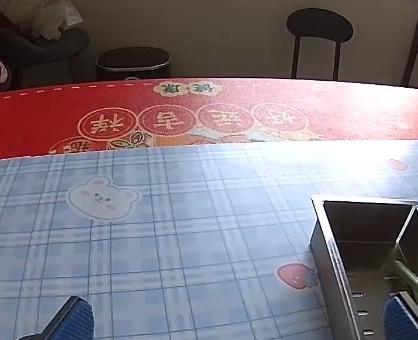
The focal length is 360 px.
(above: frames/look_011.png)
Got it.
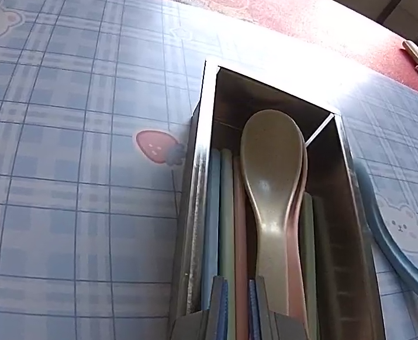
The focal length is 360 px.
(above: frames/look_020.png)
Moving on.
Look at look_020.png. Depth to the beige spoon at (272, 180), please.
Roughly 19 centimetres.
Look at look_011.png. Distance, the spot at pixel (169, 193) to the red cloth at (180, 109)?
approx 17 centimetres
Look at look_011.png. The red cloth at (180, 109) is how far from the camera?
I'd estimate 46 centimetres.
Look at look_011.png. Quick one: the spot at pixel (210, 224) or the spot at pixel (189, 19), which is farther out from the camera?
The spot at pixel (189, 19), by depth.
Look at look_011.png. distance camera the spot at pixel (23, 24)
Somewhere near 84 centimetres.
